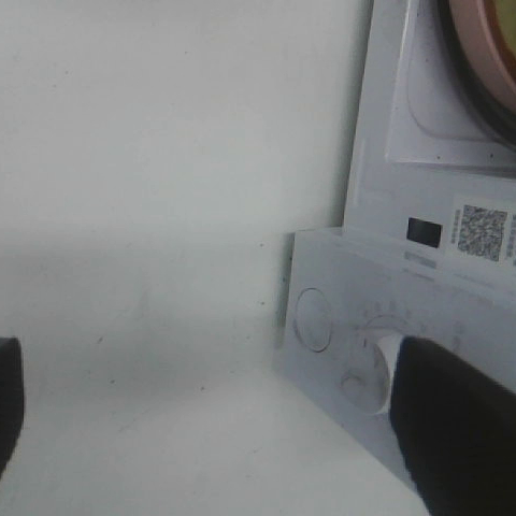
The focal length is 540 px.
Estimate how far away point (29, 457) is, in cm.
30.5
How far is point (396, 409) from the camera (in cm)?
12.1
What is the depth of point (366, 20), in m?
0.33
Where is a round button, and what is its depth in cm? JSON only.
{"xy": [312, 319], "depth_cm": 31.8}
